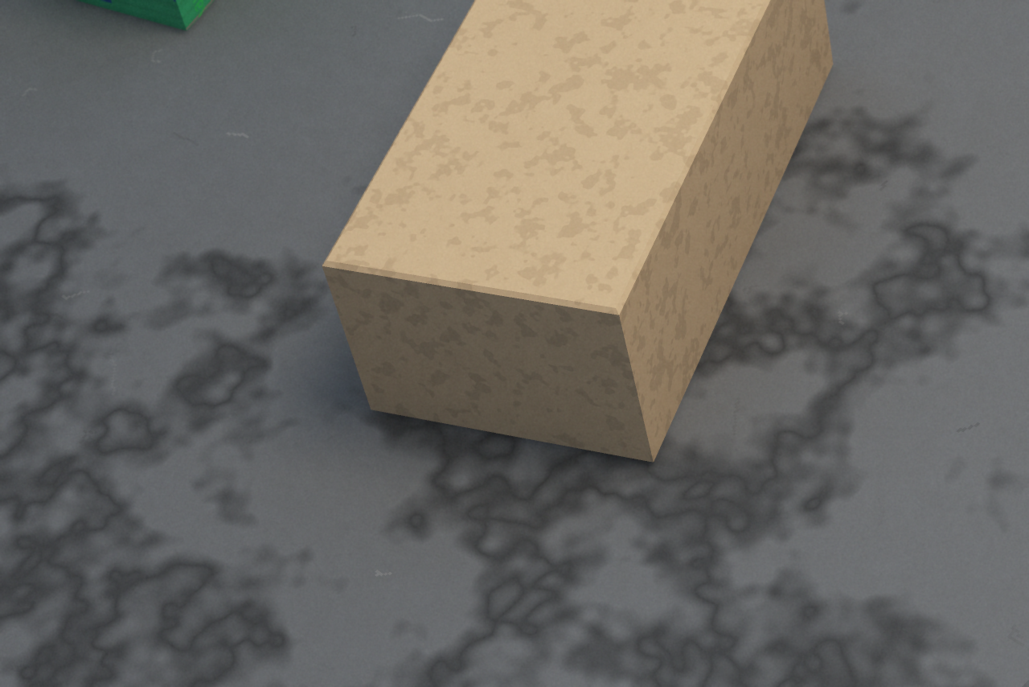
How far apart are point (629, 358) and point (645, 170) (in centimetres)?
3.7

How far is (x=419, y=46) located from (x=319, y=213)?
52 mm

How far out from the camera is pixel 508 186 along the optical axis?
0.509 meters

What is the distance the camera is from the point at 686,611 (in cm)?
48.8

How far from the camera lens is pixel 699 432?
1.693ft

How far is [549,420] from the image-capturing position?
51.5cm

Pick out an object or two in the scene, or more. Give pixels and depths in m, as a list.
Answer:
- box [573, 211]: 0.502 m

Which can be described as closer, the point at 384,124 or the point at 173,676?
the point at 173,676

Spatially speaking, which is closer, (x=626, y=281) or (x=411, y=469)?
(x=626, y=281)

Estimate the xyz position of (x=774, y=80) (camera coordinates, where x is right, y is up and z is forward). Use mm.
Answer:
(51, 52, 542)

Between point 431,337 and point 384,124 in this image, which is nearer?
point 431,337

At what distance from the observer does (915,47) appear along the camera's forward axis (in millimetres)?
576

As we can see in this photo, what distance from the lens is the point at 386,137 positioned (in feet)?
1.929

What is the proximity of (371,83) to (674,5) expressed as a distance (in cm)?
9.1

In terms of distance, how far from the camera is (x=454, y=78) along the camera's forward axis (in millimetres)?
533

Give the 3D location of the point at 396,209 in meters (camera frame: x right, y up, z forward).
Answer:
(-0.022, 0.025, 0.511)

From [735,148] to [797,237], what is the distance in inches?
1.12

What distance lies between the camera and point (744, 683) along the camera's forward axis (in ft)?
1.561
